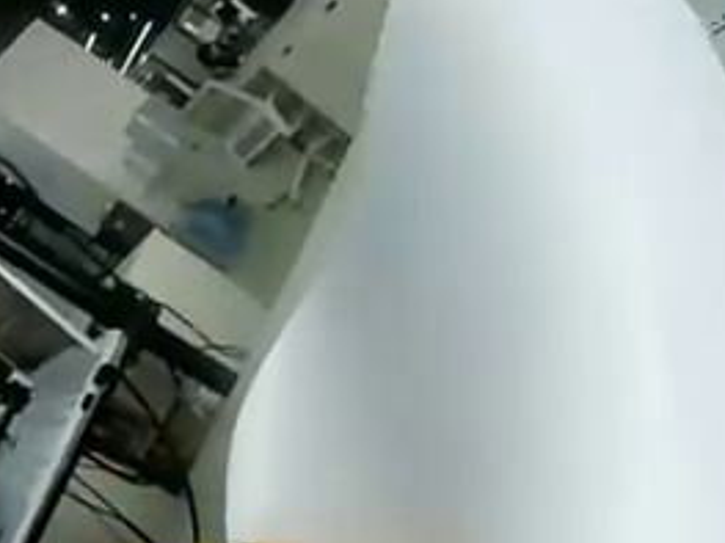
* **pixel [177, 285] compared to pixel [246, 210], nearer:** pixel [177, 285]
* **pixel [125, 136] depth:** 13 ft
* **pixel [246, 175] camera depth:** 12 ft
